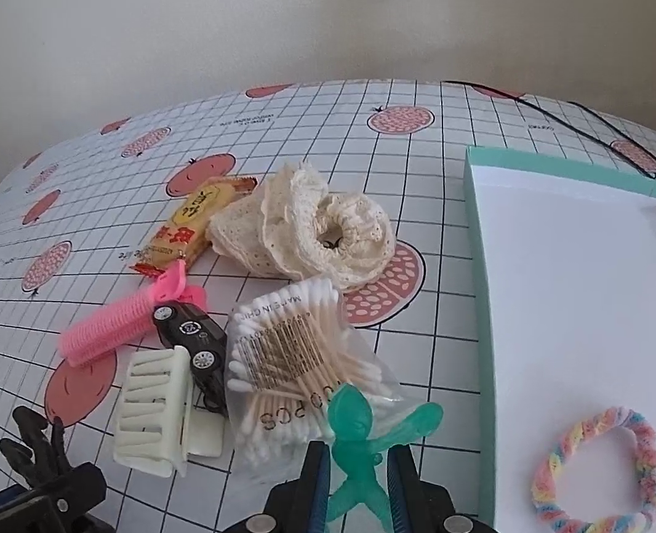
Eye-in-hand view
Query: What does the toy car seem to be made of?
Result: Probably plastic or metal
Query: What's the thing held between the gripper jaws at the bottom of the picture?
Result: It's a translucent teal figure with its arms out.
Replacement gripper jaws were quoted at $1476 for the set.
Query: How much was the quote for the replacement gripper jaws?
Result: The quote was $1476 for the set.
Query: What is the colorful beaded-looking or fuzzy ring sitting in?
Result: The multicolored ring is in the white tray with the green rim.
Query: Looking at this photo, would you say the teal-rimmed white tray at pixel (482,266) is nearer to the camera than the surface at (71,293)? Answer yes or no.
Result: Yes.
